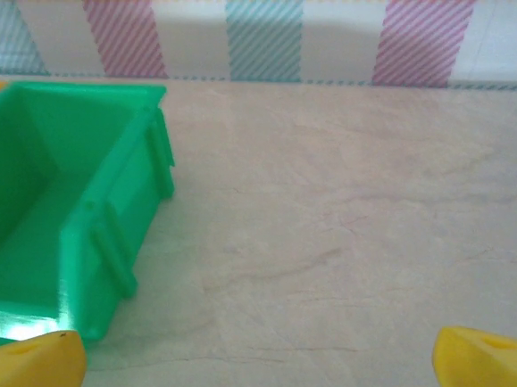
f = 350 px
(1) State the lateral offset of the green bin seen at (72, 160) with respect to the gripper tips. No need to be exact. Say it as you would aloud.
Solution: Left by six inches
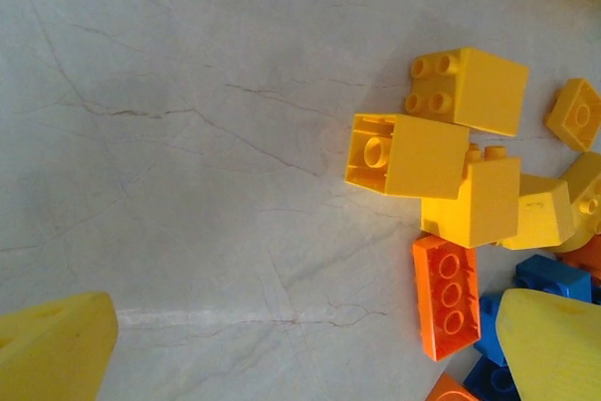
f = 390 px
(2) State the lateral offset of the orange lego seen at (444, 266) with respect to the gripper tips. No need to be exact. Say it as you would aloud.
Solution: Right by three inches
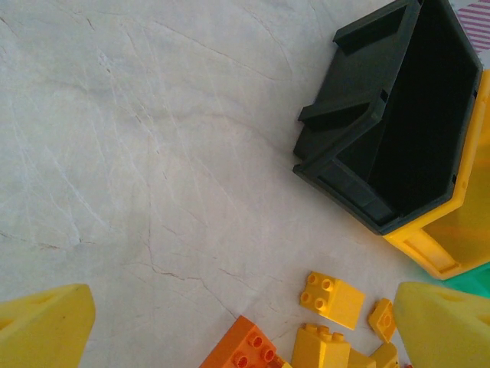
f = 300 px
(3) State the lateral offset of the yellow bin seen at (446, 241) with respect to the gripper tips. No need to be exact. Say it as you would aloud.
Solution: Right by nine inches
